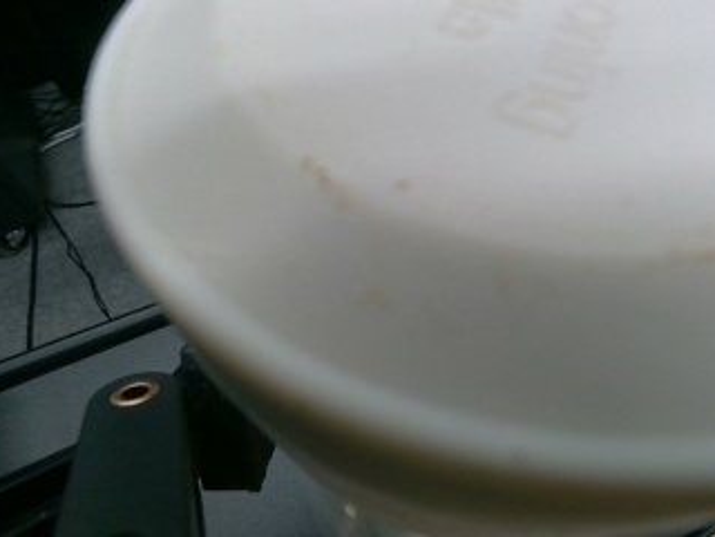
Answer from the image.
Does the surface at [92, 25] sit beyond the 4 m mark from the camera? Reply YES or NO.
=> NO
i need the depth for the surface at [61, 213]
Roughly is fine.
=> It's roughly 1.6 m from the lens.
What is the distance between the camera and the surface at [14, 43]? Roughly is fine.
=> 1.8 m from the camera.
